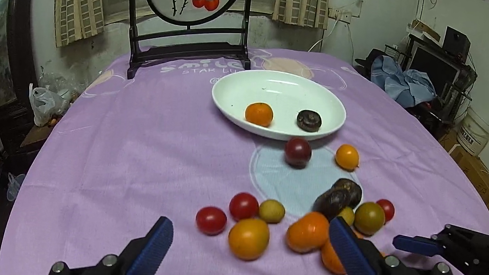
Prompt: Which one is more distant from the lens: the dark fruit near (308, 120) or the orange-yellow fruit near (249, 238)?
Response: dark fruit

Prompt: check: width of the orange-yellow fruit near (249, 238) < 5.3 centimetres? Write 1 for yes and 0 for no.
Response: 1

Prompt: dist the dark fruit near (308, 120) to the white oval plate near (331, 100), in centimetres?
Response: 11.9

